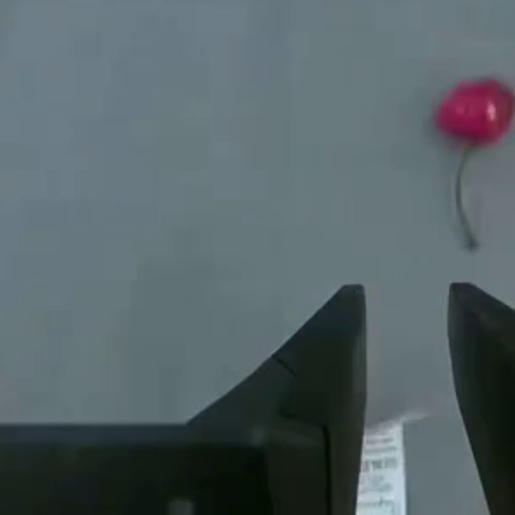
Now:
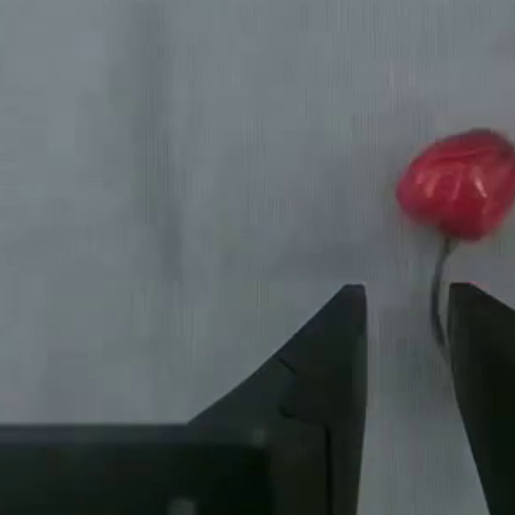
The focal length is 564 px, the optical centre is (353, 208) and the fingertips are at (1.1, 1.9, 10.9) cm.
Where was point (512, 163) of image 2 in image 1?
[509, 100]
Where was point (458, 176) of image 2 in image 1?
[479, 101]
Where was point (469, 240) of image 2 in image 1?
[483, 145]
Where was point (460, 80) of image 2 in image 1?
[475, 47]
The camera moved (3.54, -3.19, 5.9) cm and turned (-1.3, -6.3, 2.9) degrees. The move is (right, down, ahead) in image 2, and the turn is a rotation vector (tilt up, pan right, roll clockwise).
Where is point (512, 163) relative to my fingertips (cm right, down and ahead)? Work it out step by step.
Match in image 1: (509, 100)
Lens distortion: small
Corrected for the turn = (509, 100) rotated by (1.3, 6.3, -2.9) degrees = (573, 73)
Shift in y = 73 − 163 = -90 px
Pixels from centre = 73 − 208 = -135 px
Depth = (focal length × move down − pixels from centre × move ahead) / shift = (564 × (-3.19) − (-135) × 5.9) / (-90) = (-1799.16 − (-796.5)) / (-90) = -1002.66 / (-90) = 11.1 cm
Right of the camera = (x − centre x) × depth / focal length = (512 − 353) × 11.1 / 564 = 3.1 cm
Down from the camera = (y − centre y) × depth / focal length = (163 − 208) × 11.1 / 564 = -0.9 cm
Offset = (right, down, depth) − fingertips = (3.1, -0.9, 11.1) − (1.1, 1.9, 10.9) = (2.0, -2.8, 0.2) cm
Between the fingers? no
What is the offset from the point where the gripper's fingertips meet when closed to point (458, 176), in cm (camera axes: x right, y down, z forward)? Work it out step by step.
Match in image 1: (479, 101)
Lens distortion: small
Corrected for the turn = (479, 101) rotated by (1.3, 6.3, -2.9) degrees = (541, 76)
Shift in y = 76 − 176 = -100 px
Pixels from centre = 76 − 208 = -132 px
Depth = (focal length × move down − pixels from centre × move ahead) / shift = (564 × (-3.19) − (-132) × 5.9) / (-100) = (-1799.16 − (-778.8)) / (-100) = -1020.36 / (-100) = 10.2 cm
Right of the camera = (x − centre x) × depth / focal length = (458 − 353) × 10.2 / 564 = 1.9 cm
Down from the camera = (y − centre y) × depth / focal length = (176 − 208) × 10.2 / 564 = -0.6 cm
Offset = (right, down, depth) − fingertips = (1.9, -0.6, 10.2) − (1.1, 1.9, 10.9) = (0.8, -2.5, -0.7) cm
Between the fingers? no
